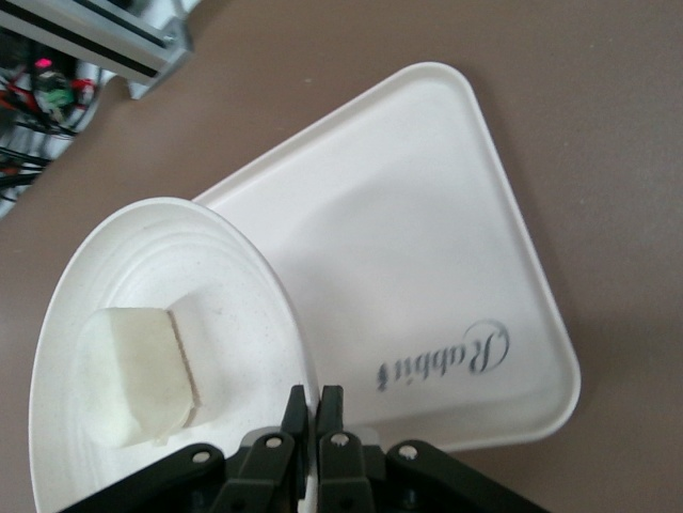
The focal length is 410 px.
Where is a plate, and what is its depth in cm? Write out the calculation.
Location: (382, 216)
Edges: (319, 121), (517, 442)
Span in the image = √((517 - 319)² + (442 - 121)²) = 377 px
Physical span ≈ 24.1 cm
Distance = focal length × physical span / span in the image = 410 × 24.1 / 377 = 26.2 cm
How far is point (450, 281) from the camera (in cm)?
25.1
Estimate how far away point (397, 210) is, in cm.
27.1
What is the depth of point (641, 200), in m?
0.206
